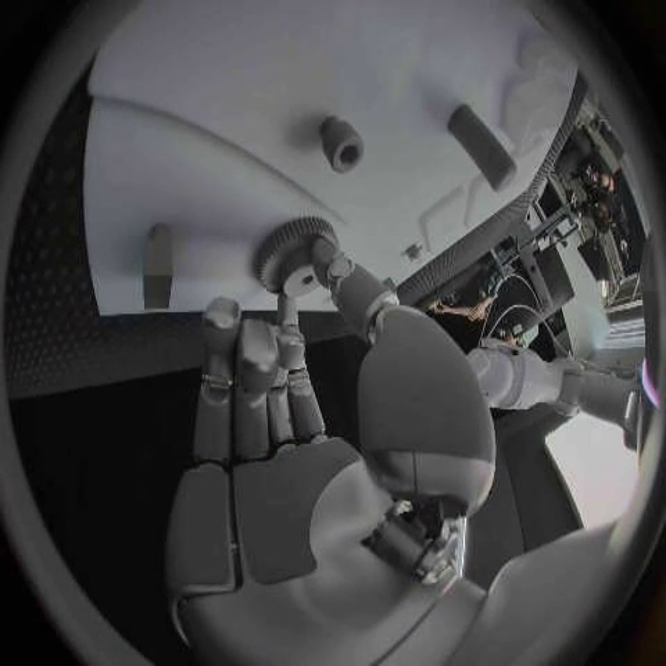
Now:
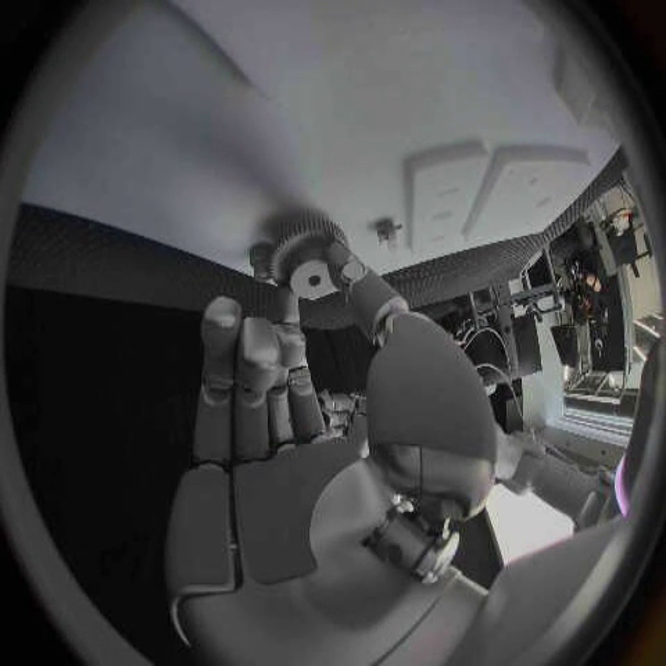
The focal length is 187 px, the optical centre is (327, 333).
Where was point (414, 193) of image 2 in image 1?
[426, 229]
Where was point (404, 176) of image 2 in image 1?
[419, 224]
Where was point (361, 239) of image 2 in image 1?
[397, 262]
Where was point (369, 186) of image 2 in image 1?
[401, 237]
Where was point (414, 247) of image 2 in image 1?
[432, 250]
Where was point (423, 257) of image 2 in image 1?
[440, 251]
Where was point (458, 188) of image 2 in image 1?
[452, 212]
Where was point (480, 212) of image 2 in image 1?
[471, 211]
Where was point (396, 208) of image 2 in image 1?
[416, 238]
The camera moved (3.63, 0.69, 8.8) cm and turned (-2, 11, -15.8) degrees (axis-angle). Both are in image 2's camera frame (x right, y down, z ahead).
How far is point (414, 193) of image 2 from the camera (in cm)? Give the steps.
Same point in image 1: (426, 229)
Lens distortion: too large to triangulate
Depth by eye ≈ 10.6 cm
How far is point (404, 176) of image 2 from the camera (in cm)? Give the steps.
Same point in image 1: (419, 224)
Lens distortion: too large to triangulate
Depth by eye ≈ 9.8 cm
